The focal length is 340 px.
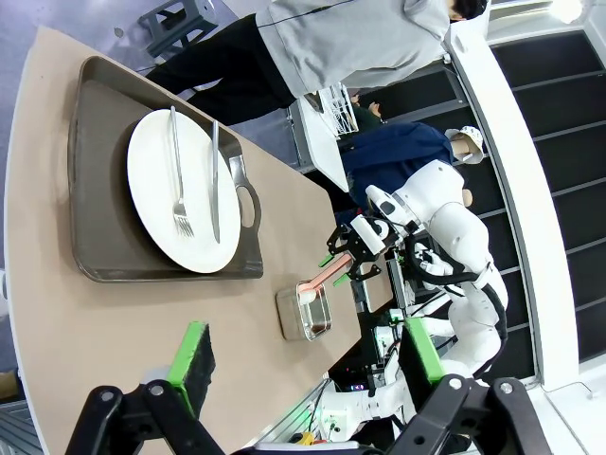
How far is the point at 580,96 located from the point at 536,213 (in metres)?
1.713

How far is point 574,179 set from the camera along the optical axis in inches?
124.13

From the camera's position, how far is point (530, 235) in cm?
340.5

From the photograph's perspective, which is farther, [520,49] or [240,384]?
[520,49]

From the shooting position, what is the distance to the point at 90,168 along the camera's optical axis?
0.343 metres

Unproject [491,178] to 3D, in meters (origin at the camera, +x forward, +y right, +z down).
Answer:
(3.693, 2.286, -0.653)

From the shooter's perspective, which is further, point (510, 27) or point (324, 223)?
point (510, 27)

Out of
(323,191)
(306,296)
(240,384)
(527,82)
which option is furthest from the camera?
(527,82)

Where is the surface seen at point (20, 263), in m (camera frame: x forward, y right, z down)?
(0.241, -0.261, 0.028)

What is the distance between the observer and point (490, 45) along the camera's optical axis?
3499mm

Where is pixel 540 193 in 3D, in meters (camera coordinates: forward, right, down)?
(3.347, 2.785, -0.456)

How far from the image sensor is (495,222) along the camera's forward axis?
146.07 inches

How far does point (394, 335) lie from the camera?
230.9cm

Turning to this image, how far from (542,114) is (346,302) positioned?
12.665ft

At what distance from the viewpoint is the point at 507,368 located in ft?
11.980

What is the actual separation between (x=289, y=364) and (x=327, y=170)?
109.1 cm

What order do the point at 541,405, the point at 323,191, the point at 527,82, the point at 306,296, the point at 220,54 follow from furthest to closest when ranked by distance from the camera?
the point at 527,82
the point at 541,405
the point at 323,191
the point at 220,54
the point at 306,296

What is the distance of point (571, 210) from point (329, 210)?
3614mm

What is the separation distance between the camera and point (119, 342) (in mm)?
330

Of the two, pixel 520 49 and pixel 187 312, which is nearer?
pixel 187 312

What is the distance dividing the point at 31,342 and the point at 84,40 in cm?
156.8

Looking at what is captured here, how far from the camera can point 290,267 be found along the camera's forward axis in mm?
816

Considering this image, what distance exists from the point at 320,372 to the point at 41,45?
2.840 ft
